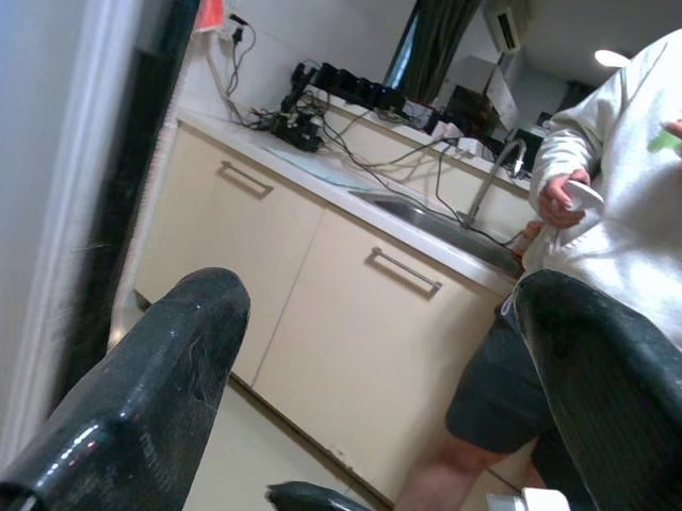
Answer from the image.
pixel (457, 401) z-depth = 35.1 inches
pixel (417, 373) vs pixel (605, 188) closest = Pixel (605, 188)
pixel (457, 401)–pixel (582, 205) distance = 17.8 inches
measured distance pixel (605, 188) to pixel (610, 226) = 2.7 inches
